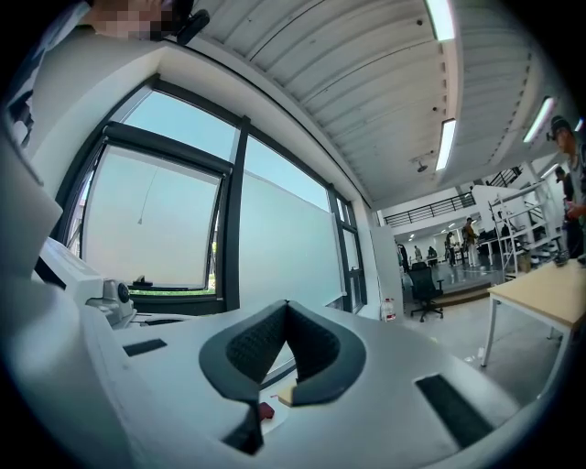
### whats closer to the camera the spot at pixel (206, 165) or the spot at pixel (250, 114)
Answer in JSON.
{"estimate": "spot at pixel (206, 165)"}

### Assess if the spot at pixel (389, 233) is at a larger distance from the camera than the spot at pixel (282, 285). Answer in JSON.
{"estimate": true}

### If I'm looking through this camera, how far away is the spot at pixel (255, 239), in inches? Answer in JSON.
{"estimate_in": 39.4}

### nearer the camera? the spot at pixel (412, 228) or the spot at pixel (398, 316)
Answer in JSON.
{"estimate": "spot at pixel (398, 316)"}

### what's the real distance the spot at pixel (282, 285) to the spot at pixel (398, 316)
Use inches. Answer in JSON.
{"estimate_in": 92.5}

